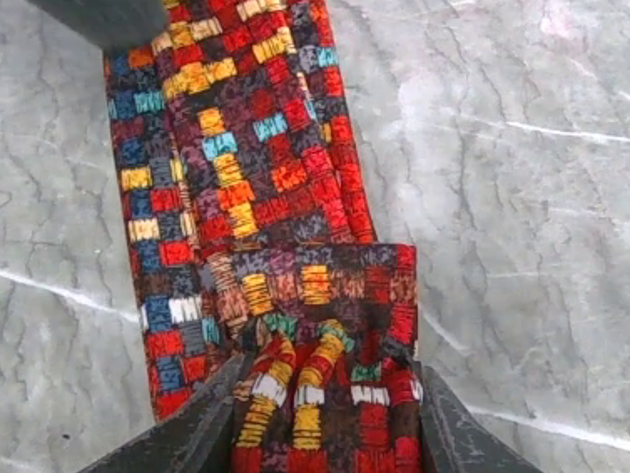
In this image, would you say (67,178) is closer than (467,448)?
No

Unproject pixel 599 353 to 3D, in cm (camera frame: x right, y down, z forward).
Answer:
(6.4, 2.6, 15.6)

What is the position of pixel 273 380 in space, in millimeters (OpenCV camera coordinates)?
(-7, 26, 128)

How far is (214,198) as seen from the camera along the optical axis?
17.7 cm

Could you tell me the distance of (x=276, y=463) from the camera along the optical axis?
3.53 inches

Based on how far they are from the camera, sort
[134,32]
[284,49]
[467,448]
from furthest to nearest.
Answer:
[284,49], [134,32], [467,448]

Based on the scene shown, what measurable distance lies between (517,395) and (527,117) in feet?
0.24

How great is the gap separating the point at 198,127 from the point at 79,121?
38mm

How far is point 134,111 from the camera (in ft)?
0.63

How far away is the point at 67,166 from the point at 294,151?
0.06 metres

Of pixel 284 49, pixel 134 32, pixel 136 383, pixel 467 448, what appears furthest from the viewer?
pixel 284 49

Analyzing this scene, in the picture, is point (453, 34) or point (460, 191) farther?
point (453, 34)

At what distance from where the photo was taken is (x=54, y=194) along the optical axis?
0.19m

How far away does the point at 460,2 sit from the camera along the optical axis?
0.676ft

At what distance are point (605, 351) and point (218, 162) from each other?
10.2cm

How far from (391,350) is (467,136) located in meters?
0.07

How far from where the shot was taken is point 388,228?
0.578 ft

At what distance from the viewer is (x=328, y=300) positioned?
155 mm

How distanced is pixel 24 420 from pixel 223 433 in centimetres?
8.3

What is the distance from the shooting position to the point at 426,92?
19.3cm

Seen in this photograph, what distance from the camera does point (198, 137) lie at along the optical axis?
184mm

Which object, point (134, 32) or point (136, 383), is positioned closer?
point (134, 32)

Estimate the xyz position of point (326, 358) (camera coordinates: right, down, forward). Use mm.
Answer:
(2, 24, 140)
